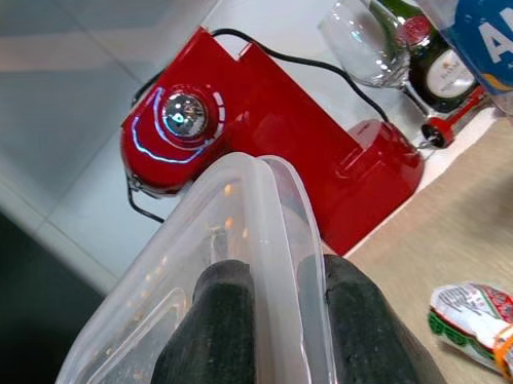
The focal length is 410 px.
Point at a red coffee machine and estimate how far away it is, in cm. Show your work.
Position in the image: (214, 105)
Edge pixels: (140, 99), (417, 186)
Size in pixels = sqrt((417 - 140)**2 + (186 - 99)**2) = 290 px
True size ~ 30.8 cm
Depth = focal length * true size / size in pixels = 410 * 30.8 / 290 = 43.5 cm
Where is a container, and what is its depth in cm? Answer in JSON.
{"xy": [255, 216], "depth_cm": 9.7}
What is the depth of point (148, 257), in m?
0.19
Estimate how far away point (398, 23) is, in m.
0.47
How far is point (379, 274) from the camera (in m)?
0.36
